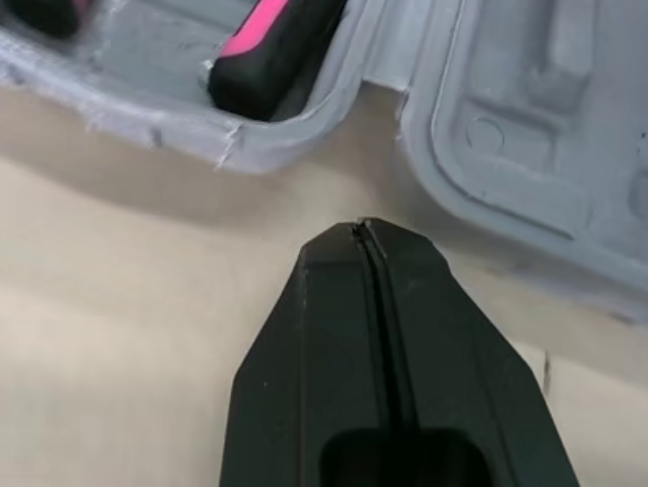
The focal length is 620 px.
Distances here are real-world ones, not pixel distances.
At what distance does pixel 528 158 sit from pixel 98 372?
3.29 inches

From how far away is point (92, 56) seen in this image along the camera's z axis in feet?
0.34

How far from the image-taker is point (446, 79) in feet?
0.34

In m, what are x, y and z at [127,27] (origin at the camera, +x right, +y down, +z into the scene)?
(-0.034, -0.037, 0.104)

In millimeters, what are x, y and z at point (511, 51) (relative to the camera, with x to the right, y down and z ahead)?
(36, -37, 118)

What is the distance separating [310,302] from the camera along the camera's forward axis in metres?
0.07

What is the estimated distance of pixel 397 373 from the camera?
2.53 inches

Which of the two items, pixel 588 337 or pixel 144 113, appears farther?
pixel 588 337

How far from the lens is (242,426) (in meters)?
0.06

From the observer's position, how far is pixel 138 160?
0.11 meters

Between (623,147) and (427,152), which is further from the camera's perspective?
(623,147)

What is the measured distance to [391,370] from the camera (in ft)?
0.21

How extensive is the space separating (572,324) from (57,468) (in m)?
0.09

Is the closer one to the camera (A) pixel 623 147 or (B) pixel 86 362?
(B) pixel 86 362

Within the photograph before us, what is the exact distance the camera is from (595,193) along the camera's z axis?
114 millimetres

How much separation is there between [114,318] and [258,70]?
0.05m

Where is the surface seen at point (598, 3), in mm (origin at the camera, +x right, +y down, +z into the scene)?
(57, -50, 126)

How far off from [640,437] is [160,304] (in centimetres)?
8.5

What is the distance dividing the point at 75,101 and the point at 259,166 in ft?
0.10

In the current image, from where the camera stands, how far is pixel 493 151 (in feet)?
0.39
